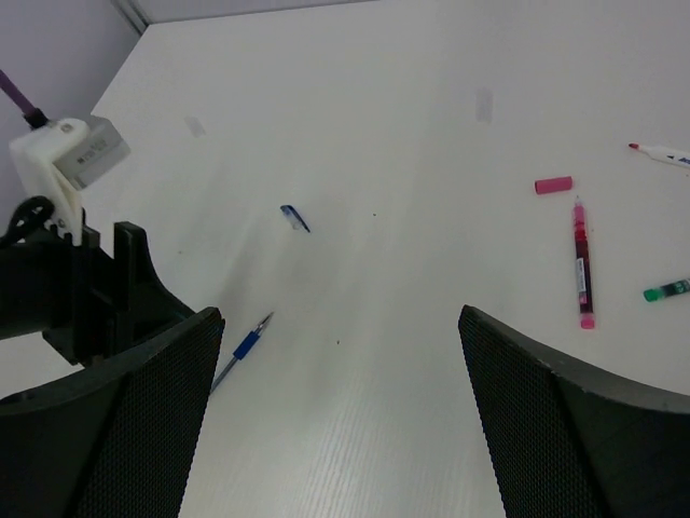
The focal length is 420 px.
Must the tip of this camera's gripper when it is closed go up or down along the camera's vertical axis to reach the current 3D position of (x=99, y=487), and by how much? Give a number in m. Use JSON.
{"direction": "down", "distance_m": 0.021}

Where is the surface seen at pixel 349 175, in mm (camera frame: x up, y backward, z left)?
(94, -470, -7)

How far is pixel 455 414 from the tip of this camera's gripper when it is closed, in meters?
0.23

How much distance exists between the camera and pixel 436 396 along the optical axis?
340 mm

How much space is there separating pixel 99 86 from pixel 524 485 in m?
0.90

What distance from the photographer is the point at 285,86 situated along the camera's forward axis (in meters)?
0.57

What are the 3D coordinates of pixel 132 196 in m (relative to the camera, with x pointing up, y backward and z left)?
(0.084, -0.561, 0.283)

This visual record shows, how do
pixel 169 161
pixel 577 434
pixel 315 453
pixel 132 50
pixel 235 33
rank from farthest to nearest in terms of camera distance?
pixel 132 50 → pixel 235 33 → pixel 169 161 → pixel 315 453 → pixel 577 434

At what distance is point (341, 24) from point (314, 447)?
55.7 cm

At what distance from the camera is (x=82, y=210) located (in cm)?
24.0

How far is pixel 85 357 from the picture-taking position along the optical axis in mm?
263

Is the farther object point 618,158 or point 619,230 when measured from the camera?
point 618,158

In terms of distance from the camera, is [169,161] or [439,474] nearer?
[439,474]

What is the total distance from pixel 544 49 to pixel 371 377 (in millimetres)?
412

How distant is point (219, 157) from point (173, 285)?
0.18 m

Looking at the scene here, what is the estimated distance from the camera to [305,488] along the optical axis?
33.7 centimetres

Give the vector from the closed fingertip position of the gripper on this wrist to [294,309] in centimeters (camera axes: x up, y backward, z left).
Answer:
(-2.7, -26.4, 4.5)

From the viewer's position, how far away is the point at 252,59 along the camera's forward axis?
62.5 centimetres

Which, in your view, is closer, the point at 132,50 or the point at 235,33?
the point at 235,33

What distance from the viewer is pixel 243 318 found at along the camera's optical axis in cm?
42.5

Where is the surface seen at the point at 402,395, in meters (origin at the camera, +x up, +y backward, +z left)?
(-0.112, -0.348, -0.049)

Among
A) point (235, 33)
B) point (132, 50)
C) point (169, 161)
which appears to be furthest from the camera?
point (132, 50)

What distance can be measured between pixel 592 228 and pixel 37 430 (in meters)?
0.41

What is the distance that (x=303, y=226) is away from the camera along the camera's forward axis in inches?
17.86

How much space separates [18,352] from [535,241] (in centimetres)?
58.4

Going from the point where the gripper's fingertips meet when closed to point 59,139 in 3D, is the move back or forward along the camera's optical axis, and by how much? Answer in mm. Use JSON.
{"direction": "forward", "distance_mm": 75}

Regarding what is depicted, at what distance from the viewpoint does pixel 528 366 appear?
9.5cm
